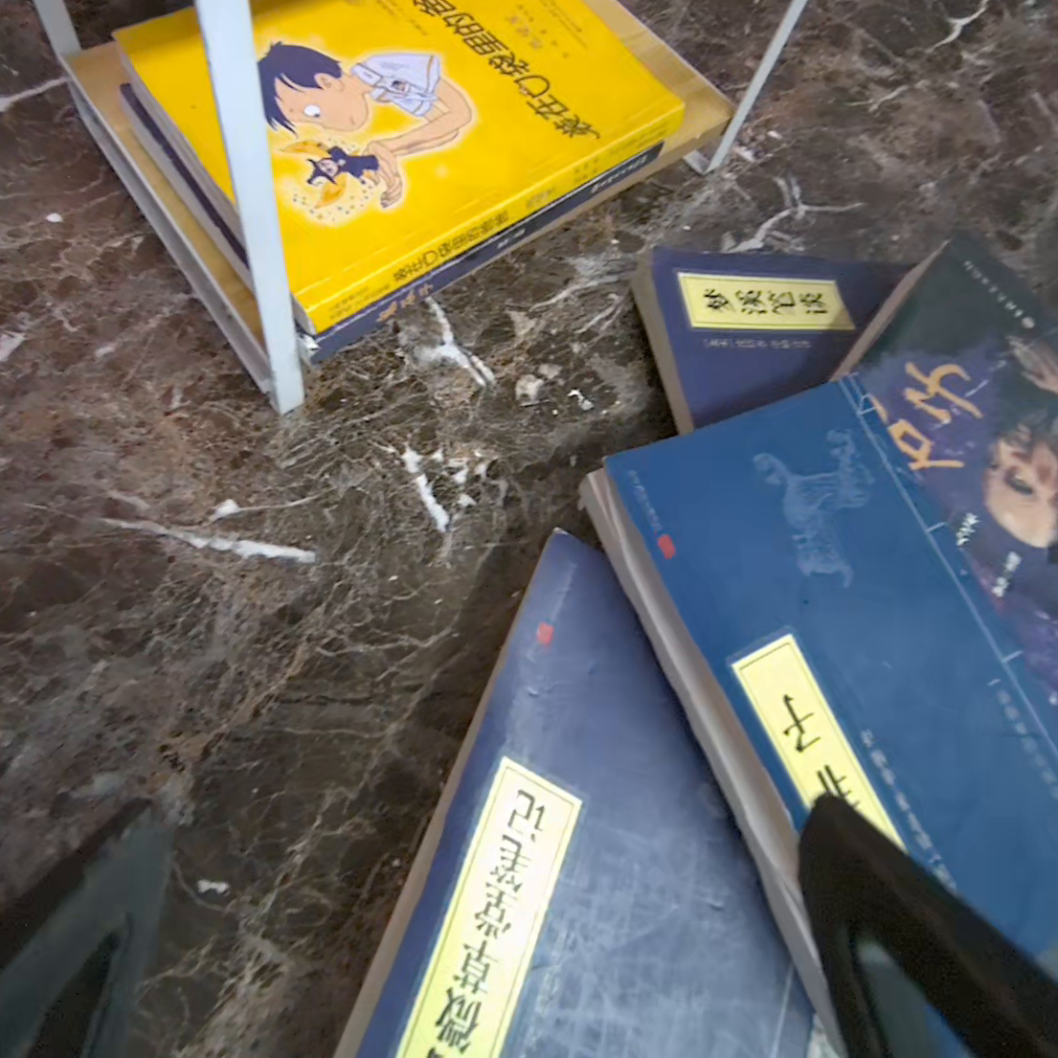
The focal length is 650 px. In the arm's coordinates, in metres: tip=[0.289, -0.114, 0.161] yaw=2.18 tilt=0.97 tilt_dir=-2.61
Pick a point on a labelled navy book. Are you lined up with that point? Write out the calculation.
Labelled navy book: at (844, 664)
Where the gripper would land if lowered vertically: (424, 839)
Gap right in the picture: about 0.142 m
Gap up in the picture: about 0.048 m
Picture right, in the arm's axes = (cos(yaw), sin(yaw)) = (cos(2.18), sin(2.18)) = (-0.572, 0.820)
Picture up, in the arm's axes = (-sin(yaw), cos(yaw)) = (-0.820, -0.572)
Move = gap right * picture right + gap up * picture up = 0.142 * (-0.572, 0.820) + 0.048 * (-0.820, -0.572) = (-0.121, 0.089) m
Goal = tip + move = (0.289, -0.114) + (-0.121, 0.089) = (0.168, -0.025) m
Length of the move = sqrt((-0.121)^2 + 0.089^2) = 0.150 m
Lined up (within 0.02 m)? 0.150 >= 0.02, so no
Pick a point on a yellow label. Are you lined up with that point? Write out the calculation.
Yellow label: at (506, 880)
Where the gripper would land if lowered vertically: (424, 839)
Gap right in the picture: about 0.026 m
Gap up in the picture: about -0.011 m
Picture right, in the arm's axes = (cos(yaw), sin(yaw)) = (cos(2.18), sin(2.18)) = (-0.572, 0.820)
Picture up, in the arm's axes = (-sin(yaw), cos(yaw)) = (-0.820, -0.572)
Move = gap right * picture right + gap up * picture up = 0.026 * (-0.572, 0.820) + (-0.011) * (-0.820, -0.572) = (-0.006, 0.028) m
Goal = tip + move = (0.289, -0.114) + (-0.006, 0.028) = (0.283, -0.086) m
Length of the move = sqrt((-0.006)^2 + 0.028^2) = 0.029 m
Lined up (within 0.02 m)? 0.029 >= 0.02, so no
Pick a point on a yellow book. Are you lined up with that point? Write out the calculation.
Yellow book: at (454, 94)
Where the gripper would land if lowered vertically: (424, 839)
Gap right in the picture: about 0.003 m
Gap up in the picture: about 0.271 m
Picture right, in the arm's axes = (cos(yaw), sin(yaw)) = (cos(2.18), sin(2.18)) = (-0.572, 0.820)
Picture up, in the arm's axes = (-sin(yaw), cos(yaw)) = (-0.820, -0.572)
Move = gap right * picture right + gap up * picture up = 0.003 * (-0.572, 0.820) + 0.271 * (-0.820, -0.572) = (-0.224, -0.153) m
Goal = tip + move = (0.289, -0.114) + (-0.224, -0.153) = (0.065, -0.267) m
Length of the move = sqrt((-0.224)^2 + (-0.153)^2) = 0.271 m
Lined up (within 0.02 m)? 0.271 >= 0.02, so no
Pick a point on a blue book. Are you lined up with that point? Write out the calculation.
Blue book: at (754, 322)
Where the gripper would land if lowered vertically: (424, 839)
Gap right in the picture: about 0.156 m
Gap up in the picture: about 0.208 m
Picture right, in the arm's axes = (cos(yaw), sin(yaw)) = (cos(2.18), sin(2.18)) = (-0.572, 0.820)
Picture up, in the arm's axes = (-sin(yaw), cos(yaw)) = (-0.820, -0.572)
Move = gap right * picture right + gap up * picture up = 0.156 * (-0.572, 0.820) + 0.208 * (-0.820, -0.572) = (-0.260, 0.009) m
Goal = tip + move = (0.289, -0.114) + (-0.260, 0.009) = (0.029, -0.105) m
Length of the move = sqrt((-0.260)^2 + 0.009^2) = 0.260 m
Lined up (within 0.02 m)? 0.260 >= 0.02, so no
